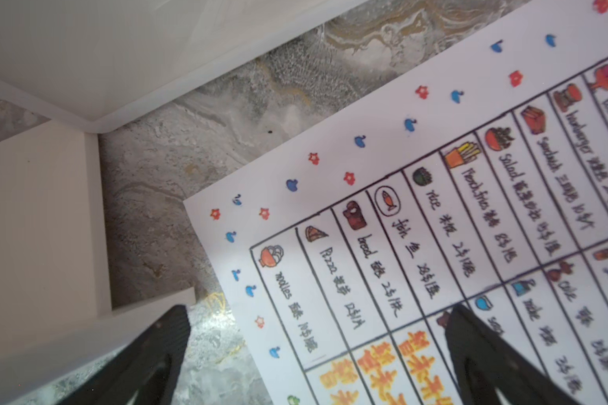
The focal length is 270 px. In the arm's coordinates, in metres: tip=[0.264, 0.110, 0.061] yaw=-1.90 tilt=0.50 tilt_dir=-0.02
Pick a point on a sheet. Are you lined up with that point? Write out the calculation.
Sheet: at (493, 189)
Where the gripper would land: (331, 269)
Offset right in the image: about 0.081 m
Offset up in the image: about 0.042 m
Image right, in the arm's axes = (cos(yaw), sin(yaw)) = (cos(-1.90), sin(-1.90)) = (-0.323, -0.946)
Image up, in the arm's axes = (-sin(yaw), cos(yaw)) = (0.946, -0.323)
Move = offset right * image right + offset up * image up = 0.081 * (-0.323, -0.946) + 0.042 * (0.946, -0.323) = (0.014, -0.090) m
Goal = tip + move = (0.264, 0.110) + (0.014, -0.090) = (0.278, 0.020) m
Distance to move = sqrt(0.014^2 + (-0.090)^2) = 0.091 m
Lined up (within 0.02 m)? 0.091 >= 0.02, so no
